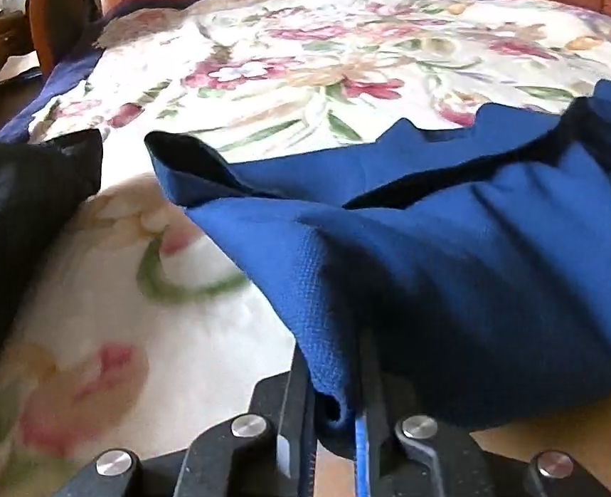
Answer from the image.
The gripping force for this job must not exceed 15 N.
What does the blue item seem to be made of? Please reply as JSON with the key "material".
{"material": "fabric"}
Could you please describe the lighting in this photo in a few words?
Bright daylight, with some shadows
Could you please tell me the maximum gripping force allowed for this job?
The maximum gripping force allowed is 15 N.
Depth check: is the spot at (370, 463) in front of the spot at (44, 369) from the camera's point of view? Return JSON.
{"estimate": true}
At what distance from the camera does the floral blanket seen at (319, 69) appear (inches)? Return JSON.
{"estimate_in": 26.0}
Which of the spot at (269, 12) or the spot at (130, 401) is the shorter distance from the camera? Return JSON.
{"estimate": "spot at (130, 401)"}
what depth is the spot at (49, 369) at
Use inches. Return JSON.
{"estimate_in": 8.8}
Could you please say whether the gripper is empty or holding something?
The gripper is holding part of a piece of blue cloth between its jaws.
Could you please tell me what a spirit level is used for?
A spirit level is used to check whether a surface is perfectly horizontal or vertical.
